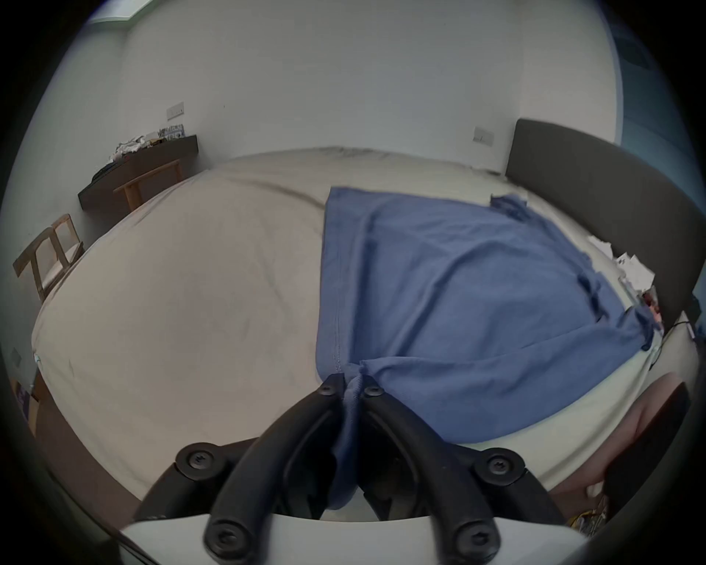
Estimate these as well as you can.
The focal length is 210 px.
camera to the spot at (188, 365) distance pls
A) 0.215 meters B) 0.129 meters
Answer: B)
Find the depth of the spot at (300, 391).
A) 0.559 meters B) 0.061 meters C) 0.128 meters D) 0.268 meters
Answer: C)
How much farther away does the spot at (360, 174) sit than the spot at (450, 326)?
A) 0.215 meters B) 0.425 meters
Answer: B)
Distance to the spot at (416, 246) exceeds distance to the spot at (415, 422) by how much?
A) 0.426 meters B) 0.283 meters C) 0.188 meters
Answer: C)
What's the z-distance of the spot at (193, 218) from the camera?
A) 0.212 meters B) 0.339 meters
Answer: B)
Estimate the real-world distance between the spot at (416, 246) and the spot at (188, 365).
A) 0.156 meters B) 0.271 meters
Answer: B)
